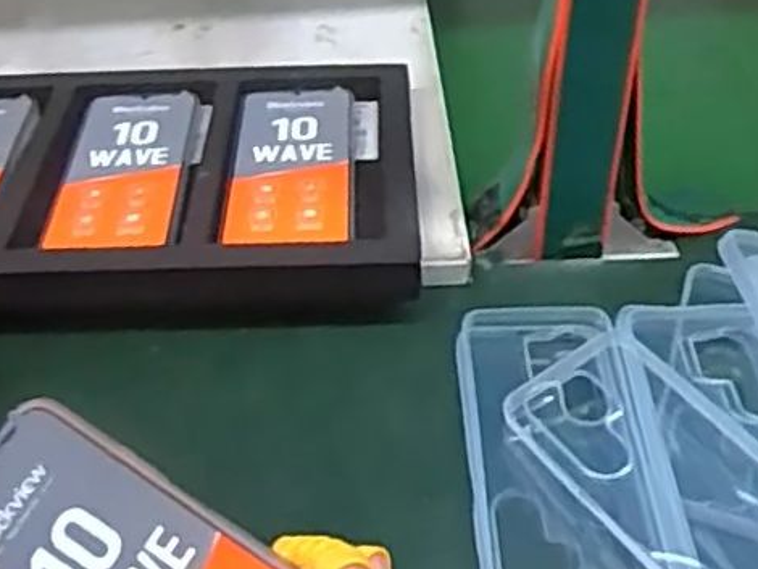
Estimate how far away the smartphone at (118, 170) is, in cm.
63.1
